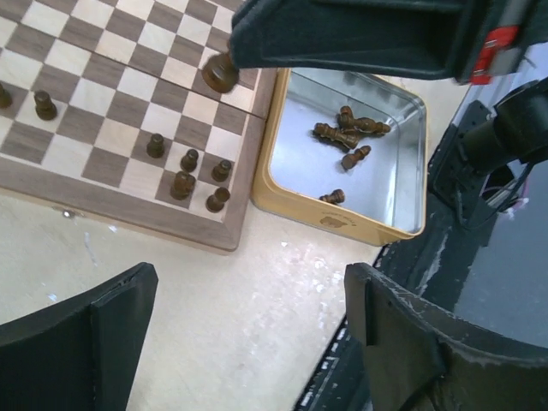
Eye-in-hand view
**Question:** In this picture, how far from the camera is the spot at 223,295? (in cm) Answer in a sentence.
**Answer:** The spot at 223,295 sits 34.3 centimeters from the camera.

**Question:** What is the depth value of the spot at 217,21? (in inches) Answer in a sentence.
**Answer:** The depth of the spot at 217,21 is 15.8 inches.

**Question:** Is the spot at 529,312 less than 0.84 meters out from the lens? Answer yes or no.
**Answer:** yes

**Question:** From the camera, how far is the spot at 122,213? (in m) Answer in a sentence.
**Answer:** In this image, the depth of the spot at 122,213 is roughly 0.307 meters.

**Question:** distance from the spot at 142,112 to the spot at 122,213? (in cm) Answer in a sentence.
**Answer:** Between the spot at 142,112 and the spot at 122,213, the distance is 9.7 centimeters.

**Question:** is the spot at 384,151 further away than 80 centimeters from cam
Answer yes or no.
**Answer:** no

